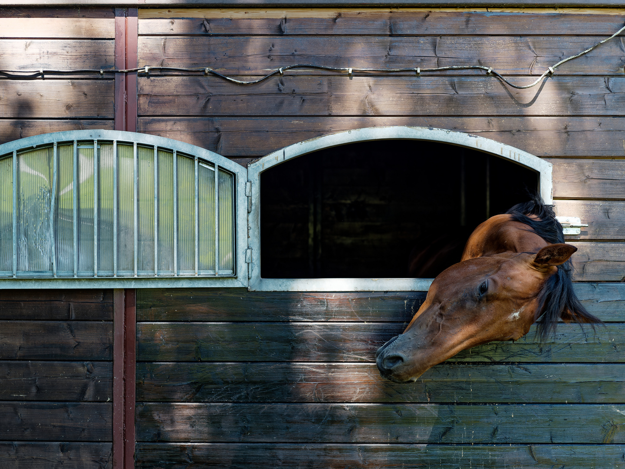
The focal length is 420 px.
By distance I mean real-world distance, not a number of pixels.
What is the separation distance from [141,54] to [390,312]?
165 cm

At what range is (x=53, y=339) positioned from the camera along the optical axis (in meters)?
1.90

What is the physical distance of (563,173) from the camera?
1991mm

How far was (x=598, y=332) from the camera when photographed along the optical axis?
6.49 feet

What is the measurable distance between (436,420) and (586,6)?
79.9 inches

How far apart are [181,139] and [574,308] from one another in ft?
5.71

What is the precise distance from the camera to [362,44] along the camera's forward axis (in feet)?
6.47

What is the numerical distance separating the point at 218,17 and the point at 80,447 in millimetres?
2067

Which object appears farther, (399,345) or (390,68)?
(390,68)

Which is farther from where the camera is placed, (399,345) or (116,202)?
(116,202)

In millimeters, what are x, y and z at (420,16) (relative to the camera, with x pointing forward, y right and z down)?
(1985, 502, -1014)

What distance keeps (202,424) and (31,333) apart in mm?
880

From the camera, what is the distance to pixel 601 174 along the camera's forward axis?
2.00m

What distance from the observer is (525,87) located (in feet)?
6.52

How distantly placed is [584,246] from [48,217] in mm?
2447

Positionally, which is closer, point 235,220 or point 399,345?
point 399,345

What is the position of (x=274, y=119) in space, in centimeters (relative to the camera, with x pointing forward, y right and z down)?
(195, -17, -53)

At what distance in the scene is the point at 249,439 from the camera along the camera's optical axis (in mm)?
1921

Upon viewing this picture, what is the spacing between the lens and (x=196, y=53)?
1950 millimetres

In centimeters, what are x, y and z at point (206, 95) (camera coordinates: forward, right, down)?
(194, -49, -64)

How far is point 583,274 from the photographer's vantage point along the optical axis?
1982 mm
